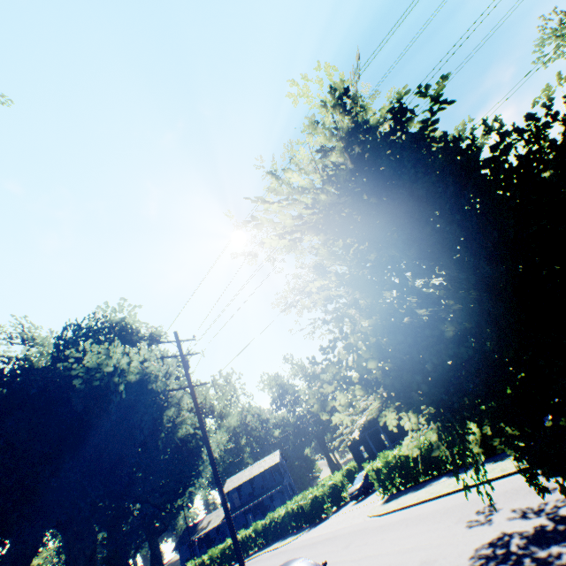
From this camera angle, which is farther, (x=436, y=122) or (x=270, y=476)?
(x=270, y=476)

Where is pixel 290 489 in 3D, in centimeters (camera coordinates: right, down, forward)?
(134, 3694, 5062)

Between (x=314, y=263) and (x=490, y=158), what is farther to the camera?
(x=314, y=263)

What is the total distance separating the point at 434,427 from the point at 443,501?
13648mm

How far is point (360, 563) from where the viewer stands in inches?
459

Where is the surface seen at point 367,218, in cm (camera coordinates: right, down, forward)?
(98, -75, 329)

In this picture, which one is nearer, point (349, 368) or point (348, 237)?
point (348, 237)

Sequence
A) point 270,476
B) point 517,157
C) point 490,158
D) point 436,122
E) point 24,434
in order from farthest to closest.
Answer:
point 270,476 > point 24,434 > point 517,157 > point 436,122 > point 490,158

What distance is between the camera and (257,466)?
175 feet

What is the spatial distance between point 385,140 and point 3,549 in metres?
25.6

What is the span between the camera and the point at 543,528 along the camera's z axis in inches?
280

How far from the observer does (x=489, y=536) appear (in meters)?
8.15

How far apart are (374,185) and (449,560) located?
11.0 metres

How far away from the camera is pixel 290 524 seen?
99.9 ft

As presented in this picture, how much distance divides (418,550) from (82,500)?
21.5 m

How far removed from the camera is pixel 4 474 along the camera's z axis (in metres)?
15.0

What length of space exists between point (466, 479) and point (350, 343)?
15.2 meters

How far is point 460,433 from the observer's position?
289 centimetres

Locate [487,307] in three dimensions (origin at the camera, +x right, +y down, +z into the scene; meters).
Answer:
(2.06, 0.24, 2.85)

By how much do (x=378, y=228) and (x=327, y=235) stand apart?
60 centimetres

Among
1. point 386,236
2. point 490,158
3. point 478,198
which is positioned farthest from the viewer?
point 386,236

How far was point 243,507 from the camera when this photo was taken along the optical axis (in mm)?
45312

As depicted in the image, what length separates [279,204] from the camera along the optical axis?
3.60 meters
